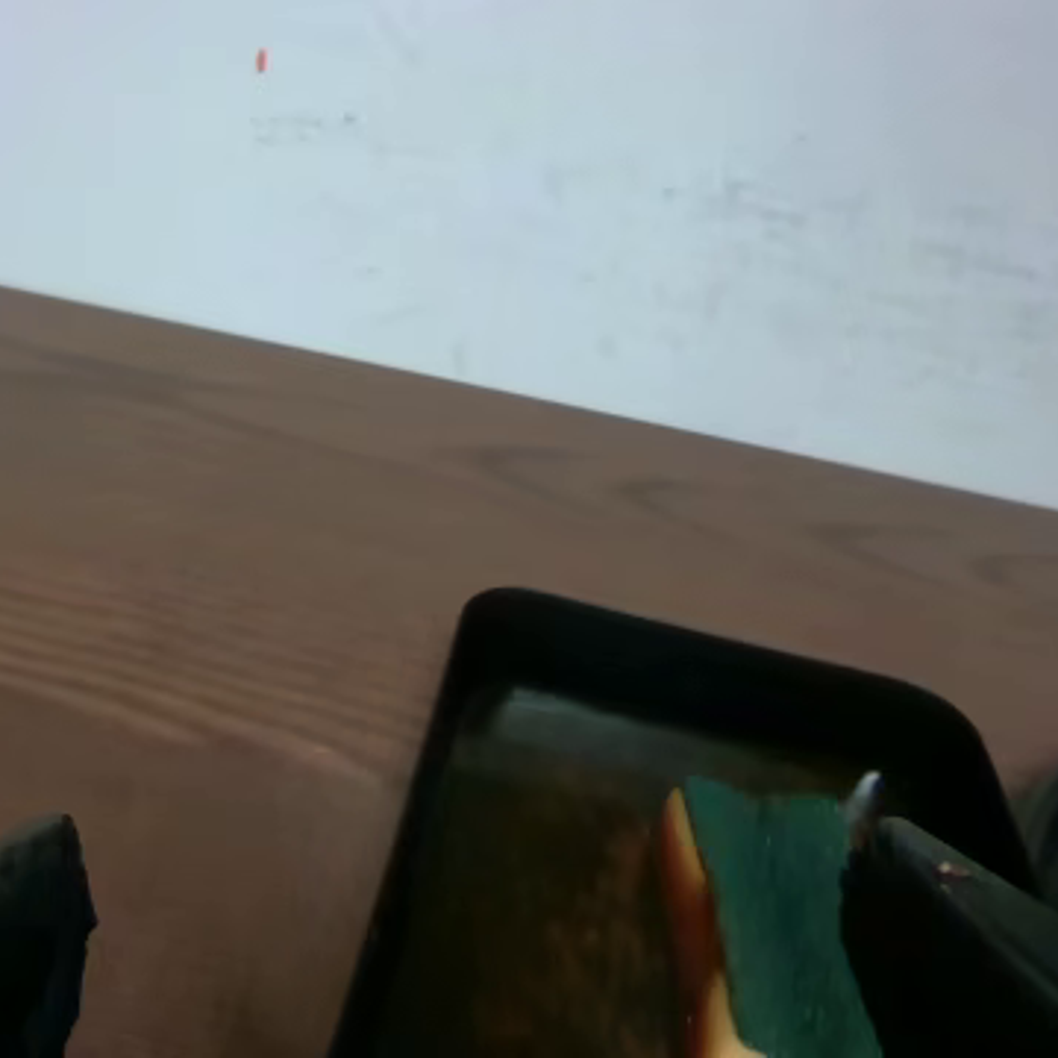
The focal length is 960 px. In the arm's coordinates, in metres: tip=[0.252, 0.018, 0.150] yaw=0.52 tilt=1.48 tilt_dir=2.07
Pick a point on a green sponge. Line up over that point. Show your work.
Green sponge: pixel (771, 839)
Spot straight below the gripper: below the image
Error right in the image ~ 0.117 m
Error up in the image ~ 0.131 m
Image right, in the arm's axes = (cos(yaw), sin(yaw)) = (cos(0.52), sin(0.52)) = (0.868, 0.497)
Image up, in the arm's axes = (-sin(yaw), cos(yaw)) = (-0.497, 0.868)
Move = error right * image right + error up * image up = 0.117 * (0.868, 0.497) + 0.131 * (-0.497, 0.868) = (0.036, 0.172) m
New position = tip + move = (0.252, 0.018) + (0.036, 0.172) = (0.288, 0.190) m
Distance to move = sqrt(0.036**2 + 0.172**2) = 0.176 m
Already lined up (within 0.02 m)? 0.176 >= 0.02, so no
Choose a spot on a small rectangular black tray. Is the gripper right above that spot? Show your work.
Small rectangular black tray: pixel (601, 703)
Spot straight below the gripper: below the image
Error right in the image ~ 0.079 m
Error up in the image ~ 0.209 m
Image right, in the arm's axes = (cos(yaw), sin(yaw)) = (cos(0.52), sin(0.52)) = (0.868, 0.497)
Image up, in the arm's axes = (-sin(yaw), cos(yaw)) = (-0.497, 0.868)
Move = error right * image right + error up * image up = 0.079 * (0.868, 0.497) + 0.209 * (-0.497, 0.868) = (-0.035, 0.221) m
New position = tip + move = (0.252, 0.018) + (-0.035, 0.221) = (0.217, 0.239) m
Distance to move = sqrt((-0.035)**2 + 0.221**2) = 0.224 m
Lined up (within 0.02 m)? 0.224 >= 0.02, so no
